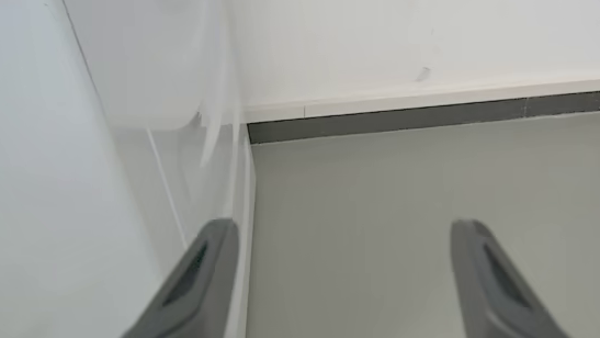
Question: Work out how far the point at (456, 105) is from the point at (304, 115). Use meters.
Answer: It comes to 0.269m.

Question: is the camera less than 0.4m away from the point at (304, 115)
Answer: No.

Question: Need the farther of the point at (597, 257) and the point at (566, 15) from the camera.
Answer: Farther: the point at (566, 15)

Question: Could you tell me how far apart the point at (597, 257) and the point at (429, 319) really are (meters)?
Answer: ~0.246m

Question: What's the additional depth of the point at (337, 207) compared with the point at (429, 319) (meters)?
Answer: About 0.198m further away.

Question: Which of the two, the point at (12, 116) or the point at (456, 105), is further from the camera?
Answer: The point at (456, 105) sits farther back.

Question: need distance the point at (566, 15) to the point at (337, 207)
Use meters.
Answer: Approximately 0.474m.

